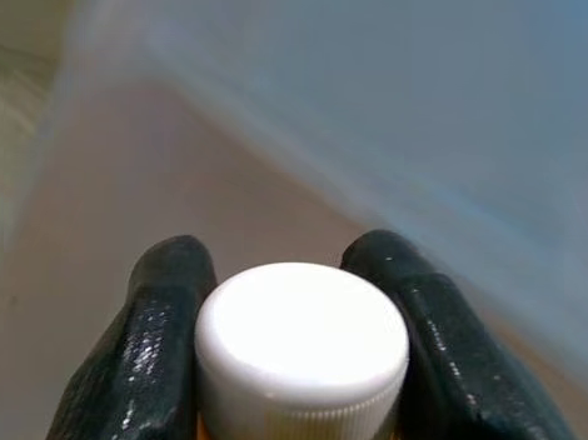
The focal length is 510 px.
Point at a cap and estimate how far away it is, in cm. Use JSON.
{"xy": [303, 341], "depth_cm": 6.3}
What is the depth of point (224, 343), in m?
0.06
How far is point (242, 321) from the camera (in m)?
0.07
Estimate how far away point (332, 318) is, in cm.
6.6
